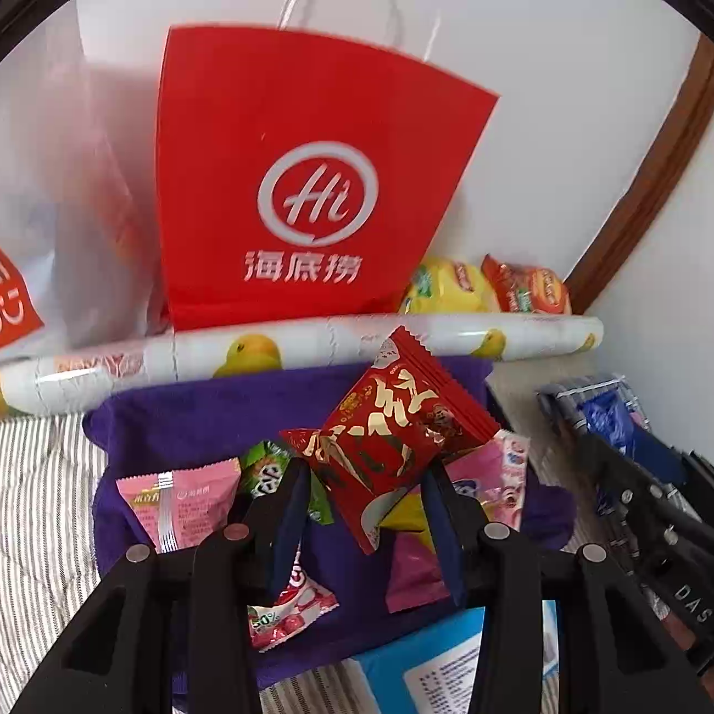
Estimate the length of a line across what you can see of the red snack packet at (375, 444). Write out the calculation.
Actual size ≈ 5.9 cm
Edge pixels: (328, 490), (449, 375)
Size in pixels = √((449 - 328)² + (490 - 375)²) = 167 px
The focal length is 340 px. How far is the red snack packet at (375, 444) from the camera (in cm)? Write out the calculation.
Depth = focal length · actual size / size in pixels = 340 · 5.9 / 167 = 12.0 cm
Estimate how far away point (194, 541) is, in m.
0.147
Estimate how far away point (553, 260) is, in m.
0.532
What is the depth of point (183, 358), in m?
0.219
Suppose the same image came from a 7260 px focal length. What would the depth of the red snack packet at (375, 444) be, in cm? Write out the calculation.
Depth = focal length · actual size / size in pixels = 7260 · 5.9 / 167 = 256.5 cm
